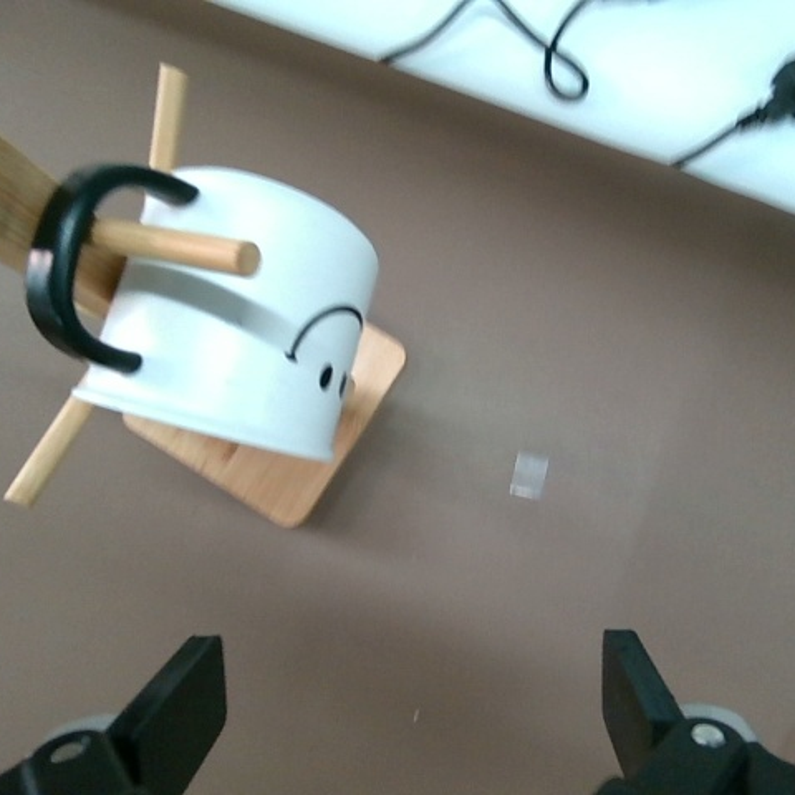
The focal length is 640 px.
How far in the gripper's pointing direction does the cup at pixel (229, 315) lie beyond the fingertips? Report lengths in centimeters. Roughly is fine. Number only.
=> 5
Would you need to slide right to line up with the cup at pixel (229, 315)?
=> no
